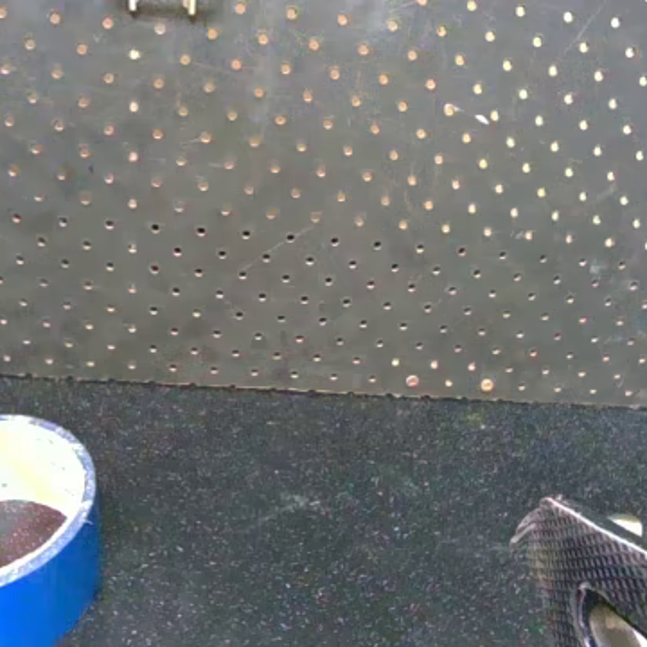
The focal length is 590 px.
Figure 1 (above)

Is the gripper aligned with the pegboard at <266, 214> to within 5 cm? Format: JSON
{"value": true}
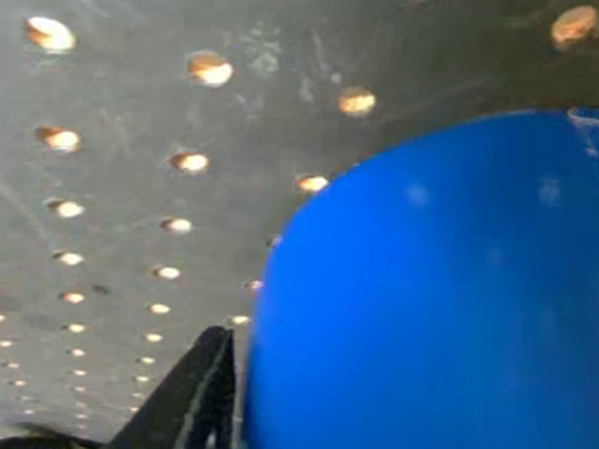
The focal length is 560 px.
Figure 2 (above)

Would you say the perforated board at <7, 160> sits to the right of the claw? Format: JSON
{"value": false}
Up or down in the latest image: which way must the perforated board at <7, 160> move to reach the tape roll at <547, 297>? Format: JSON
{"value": "down"}
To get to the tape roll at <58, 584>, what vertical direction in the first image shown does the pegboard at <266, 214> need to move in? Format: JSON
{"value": "down"}
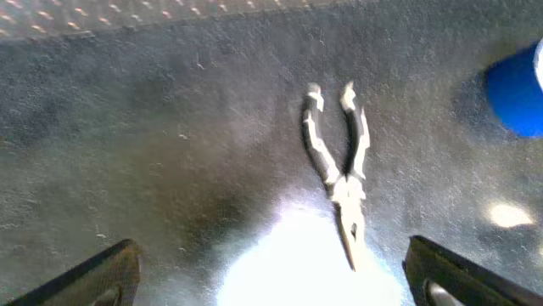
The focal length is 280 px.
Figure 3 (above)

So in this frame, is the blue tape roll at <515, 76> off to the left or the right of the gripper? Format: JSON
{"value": "right"}
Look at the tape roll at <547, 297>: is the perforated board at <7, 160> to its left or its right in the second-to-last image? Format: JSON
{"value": "left"}
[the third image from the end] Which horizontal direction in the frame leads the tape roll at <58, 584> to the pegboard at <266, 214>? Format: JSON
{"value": "right"}
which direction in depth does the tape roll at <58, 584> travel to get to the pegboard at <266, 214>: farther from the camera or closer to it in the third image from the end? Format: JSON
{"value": "farther"}
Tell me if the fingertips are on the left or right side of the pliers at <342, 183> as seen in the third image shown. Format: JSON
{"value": "left"}
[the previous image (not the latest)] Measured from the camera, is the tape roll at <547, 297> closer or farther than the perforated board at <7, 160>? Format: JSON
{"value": "closer"}
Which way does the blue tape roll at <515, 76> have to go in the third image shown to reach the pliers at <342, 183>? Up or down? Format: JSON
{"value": "down"}
